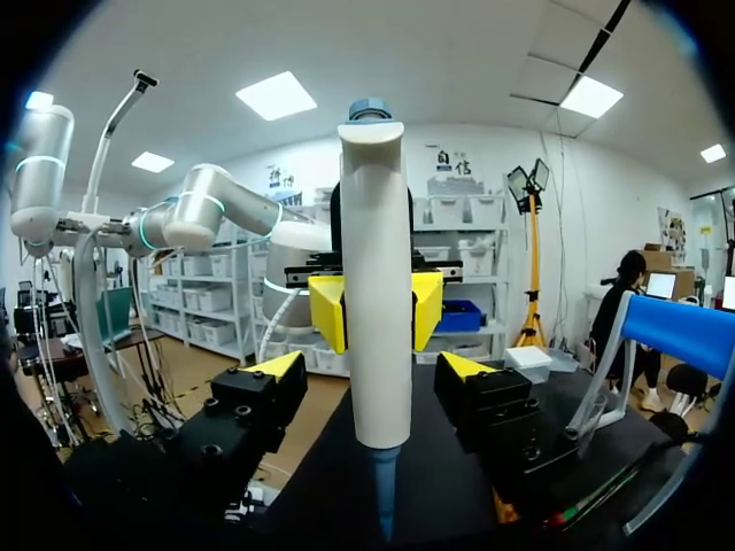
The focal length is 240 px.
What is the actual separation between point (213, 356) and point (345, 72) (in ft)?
10.634

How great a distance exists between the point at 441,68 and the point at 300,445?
9.471 feet

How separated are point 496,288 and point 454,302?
448 mm

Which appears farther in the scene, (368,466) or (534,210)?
(534,210)

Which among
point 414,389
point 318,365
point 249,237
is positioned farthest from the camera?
point 249,237

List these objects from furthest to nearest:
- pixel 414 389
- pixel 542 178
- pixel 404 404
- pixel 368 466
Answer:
pixel 542 178 → pixel 414 389 → pixel 368 466 → pixel 404 404

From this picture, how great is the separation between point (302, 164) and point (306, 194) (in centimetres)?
39.9

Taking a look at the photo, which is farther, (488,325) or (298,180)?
(298,180)

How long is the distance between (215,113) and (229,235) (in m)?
1.366

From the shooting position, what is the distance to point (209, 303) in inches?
92.18

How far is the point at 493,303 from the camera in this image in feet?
7.173

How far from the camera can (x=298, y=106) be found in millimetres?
1887

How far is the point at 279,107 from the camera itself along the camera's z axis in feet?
6.087

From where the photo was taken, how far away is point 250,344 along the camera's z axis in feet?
7.846

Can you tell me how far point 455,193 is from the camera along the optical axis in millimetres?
2270

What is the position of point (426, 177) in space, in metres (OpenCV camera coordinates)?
(0.555, -0.933, 2.326)

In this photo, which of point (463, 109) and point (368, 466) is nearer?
point (368, 466)

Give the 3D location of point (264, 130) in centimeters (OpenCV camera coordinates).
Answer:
(-126.2, -161.6, 230.4)

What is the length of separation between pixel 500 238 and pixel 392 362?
2.331 meters

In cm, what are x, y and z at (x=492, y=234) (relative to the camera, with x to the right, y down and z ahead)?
(88.9, -24.9, 163.8)

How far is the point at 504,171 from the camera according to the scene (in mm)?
2151

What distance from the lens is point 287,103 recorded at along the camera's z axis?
182.0 centimetres

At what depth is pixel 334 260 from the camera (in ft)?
0.591
